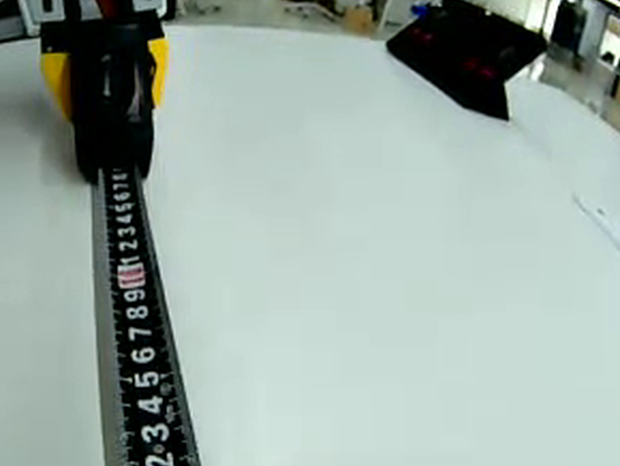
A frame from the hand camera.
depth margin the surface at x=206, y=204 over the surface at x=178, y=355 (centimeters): 7.9
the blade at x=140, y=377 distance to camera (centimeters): 14.0
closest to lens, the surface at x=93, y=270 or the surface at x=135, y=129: surface at x=93, y=270
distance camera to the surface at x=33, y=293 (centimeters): 16.3
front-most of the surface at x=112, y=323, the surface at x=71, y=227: surface at x=112, y=323
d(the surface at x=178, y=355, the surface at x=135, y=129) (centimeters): 13.9
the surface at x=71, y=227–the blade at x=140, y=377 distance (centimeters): 10.2
